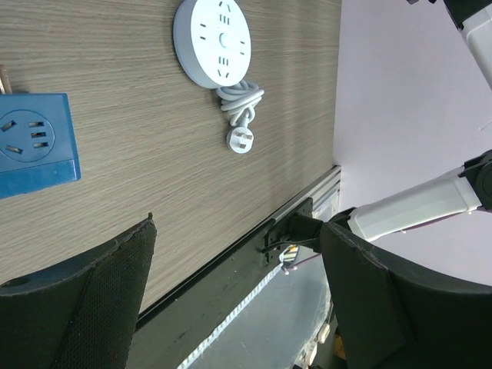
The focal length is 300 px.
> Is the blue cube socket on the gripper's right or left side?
left
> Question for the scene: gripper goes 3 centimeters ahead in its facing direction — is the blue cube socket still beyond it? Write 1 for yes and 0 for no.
1
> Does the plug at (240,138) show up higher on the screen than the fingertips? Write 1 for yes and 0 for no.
1
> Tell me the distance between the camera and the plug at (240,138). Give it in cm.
approximately 42 centimeters
